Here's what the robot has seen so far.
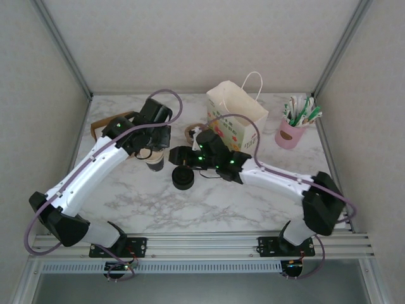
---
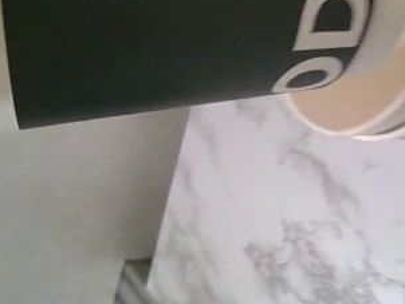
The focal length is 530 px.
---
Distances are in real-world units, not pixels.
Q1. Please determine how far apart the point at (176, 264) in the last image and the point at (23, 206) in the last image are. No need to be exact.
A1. My estimate is 174 millimetres.

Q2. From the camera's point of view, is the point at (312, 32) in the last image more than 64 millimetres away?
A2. yes

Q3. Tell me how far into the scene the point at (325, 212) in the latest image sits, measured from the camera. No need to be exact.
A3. The camera is 373 millimetres from the point at (325, 212) in the latest image.

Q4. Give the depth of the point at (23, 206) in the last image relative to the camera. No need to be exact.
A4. Estimated at 586 millimetres.

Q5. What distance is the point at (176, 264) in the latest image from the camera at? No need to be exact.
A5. Looks like 554 millimetres.

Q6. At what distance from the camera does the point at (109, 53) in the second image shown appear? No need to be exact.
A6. Close to 104 millimetres.

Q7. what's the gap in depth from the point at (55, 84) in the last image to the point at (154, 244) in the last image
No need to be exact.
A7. About 571 millimetres further away.

